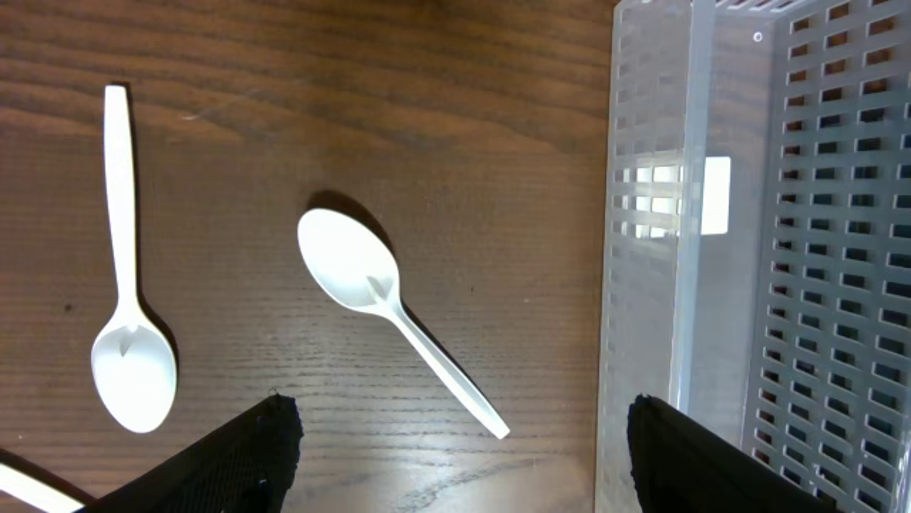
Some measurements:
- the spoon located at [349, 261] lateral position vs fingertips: left: 6 centimeters
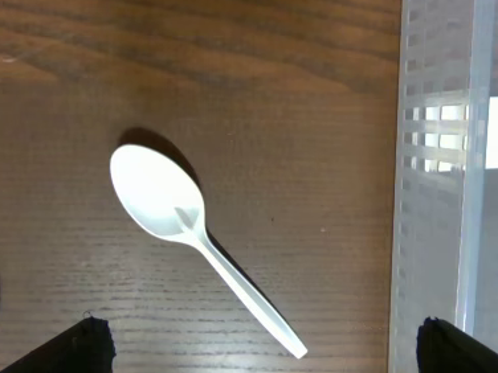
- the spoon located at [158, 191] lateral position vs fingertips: left: 6 centimeters
